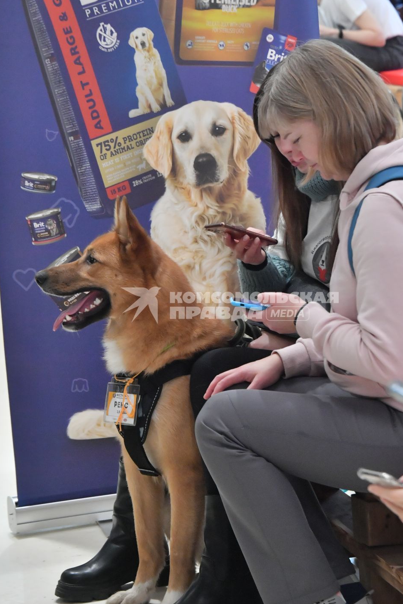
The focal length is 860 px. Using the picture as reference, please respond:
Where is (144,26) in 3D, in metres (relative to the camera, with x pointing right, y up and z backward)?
(-0.16, 0.80, -2.51)

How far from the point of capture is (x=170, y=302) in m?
2.13

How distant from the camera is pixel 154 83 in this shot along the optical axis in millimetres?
2532

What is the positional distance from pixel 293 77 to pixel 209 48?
85cm

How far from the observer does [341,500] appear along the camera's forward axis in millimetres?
2231

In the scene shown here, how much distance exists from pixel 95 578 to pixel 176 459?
459 millimetres

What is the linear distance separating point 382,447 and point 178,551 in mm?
657

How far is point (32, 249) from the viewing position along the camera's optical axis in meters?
2.49

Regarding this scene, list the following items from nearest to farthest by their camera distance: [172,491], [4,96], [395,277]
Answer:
[395,277], [172,491], [4,96]

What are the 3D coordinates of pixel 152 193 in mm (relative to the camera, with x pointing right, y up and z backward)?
(-145, 325, -2584)

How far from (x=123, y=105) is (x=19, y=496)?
1.22m

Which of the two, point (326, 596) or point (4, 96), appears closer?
point (326, 596)

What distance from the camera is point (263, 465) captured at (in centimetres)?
174

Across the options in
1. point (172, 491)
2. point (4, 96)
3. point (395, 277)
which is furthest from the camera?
point (4, 96)

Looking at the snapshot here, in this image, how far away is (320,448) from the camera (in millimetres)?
1675

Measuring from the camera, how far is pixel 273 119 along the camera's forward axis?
6.07 feet

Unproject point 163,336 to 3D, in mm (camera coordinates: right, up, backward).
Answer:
(-93, -85, -2097)

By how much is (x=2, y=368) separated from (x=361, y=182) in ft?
10.3

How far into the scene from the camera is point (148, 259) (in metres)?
2.18

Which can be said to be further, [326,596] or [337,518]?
[337,518]

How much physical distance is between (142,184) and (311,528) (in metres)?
1.17

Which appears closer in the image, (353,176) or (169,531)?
(353,176)

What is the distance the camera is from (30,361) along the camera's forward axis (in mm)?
2554
